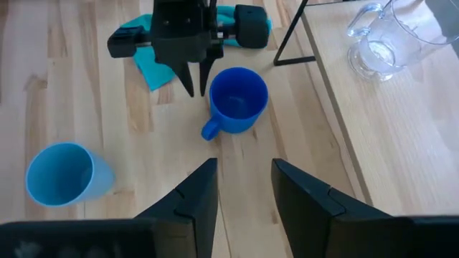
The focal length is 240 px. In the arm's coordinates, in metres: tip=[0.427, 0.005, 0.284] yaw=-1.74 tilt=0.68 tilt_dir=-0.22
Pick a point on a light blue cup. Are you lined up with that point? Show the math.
Light blue cup: pixel (69, 175)
Spot straight below the gripper: (226, 195)
Gap right in the picture ~ -0.234 m
Gap up in the picture ~ 0.023 m
Picture right, in the arm's axes = (cos(yaw), sin(yaw)) = (cos(-1.74), sin(-1.74)) = (-0.168, -0.986)
Picture up, in the arm's axes = (-sin(yaw), cos(yaw)) = (0.986, -0.168)
Move = gap right * picture right + gap up * picture up = -0.234 * (-0.168, -0.986) + 0.023 * (0.986, -0.168) = (0.062, 0.227) m
Goal = tip + move = (0.427, 0.005) + (0.062, 0.227) = (0.489, 0.232) m
Length of the move = sqrt(0.062**2 + 0.227**2) = 0.235 m
Lined up (within 0.02 m)? 0.235 >= 0.02, so no
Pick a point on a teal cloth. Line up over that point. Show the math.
Teal cloth: pixel (158, 74)
Spot straight below the gripper: (226, 195)
Gap right in the picture ~ -0.127 m
Gap up in the picture ~ 0.213 m
Picture right, in the arm's axes = (cos(yaw), sin(yaw)) = (cos(-1.74), sin(-1.74)) = (-0.168, -0.986)
Picture up, in the arm's axes = (-sin(yaw), cos(yaw)) = (0.986, -0.168)
Move = gap right * picture right + gap up * picture up = -0.127 * (-0.168, -0.986) + 0.213 * (0.986, -0.168) = (0.231, 0.089) m
Goal = tip + move = (0.427, 0.005) + (0.231, 0.089) = (0.658, 0.094) m
Length of the move = sqrt(0.231**2 + 0.089**2) = 0.248 m
Already lined up (within 0.02 m)? 0.248 >= 0.02, so no
